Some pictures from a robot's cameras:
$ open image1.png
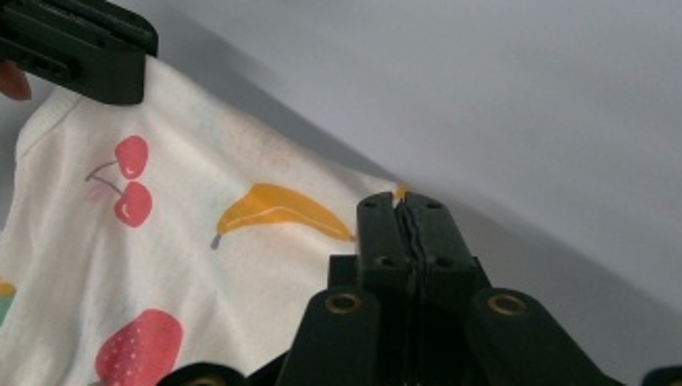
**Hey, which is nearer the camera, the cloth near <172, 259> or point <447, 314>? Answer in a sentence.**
Of the cloth near <172, 259> and point <447, 314>, the one in front from the camera's view is point <447, 314>.

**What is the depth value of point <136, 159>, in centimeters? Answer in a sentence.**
Point <136, 159> lies at roughly 16.4 cm from the camera.

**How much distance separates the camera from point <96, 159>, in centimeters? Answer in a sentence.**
The z-distance from the camera to point <96, 159> is 16.7 cm.

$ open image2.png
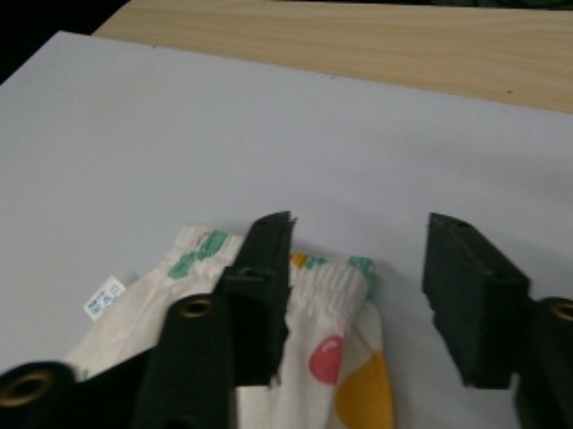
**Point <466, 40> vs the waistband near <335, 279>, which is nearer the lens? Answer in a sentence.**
The nearer to the camera, of point <466, 40> and the waistband near <335, 279>, is the waistband near <335, 279>.

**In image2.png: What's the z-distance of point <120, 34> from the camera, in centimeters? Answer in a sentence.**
Relative to the camera, point <120, 34> sits at a depth of 46.5 cm.

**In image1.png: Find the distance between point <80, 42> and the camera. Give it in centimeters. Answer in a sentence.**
Along the camera's viewing axis, point <80, 42> is 14.9 cm out.

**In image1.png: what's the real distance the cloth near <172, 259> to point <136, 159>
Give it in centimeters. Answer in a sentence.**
The actual distance between the cloth near <172, 259> and point <136, 159> is close to 4.3 cm.

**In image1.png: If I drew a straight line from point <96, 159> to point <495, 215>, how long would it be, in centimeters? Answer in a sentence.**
A straight line from point <96, 159> to point <495, 215> would be 14.0 cm long.

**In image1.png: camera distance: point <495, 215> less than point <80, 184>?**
Yes

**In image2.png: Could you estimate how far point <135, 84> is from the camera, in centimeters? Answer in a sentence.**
Seen from the camera, point <135, 84> lies at a depth of 33.3 cm.

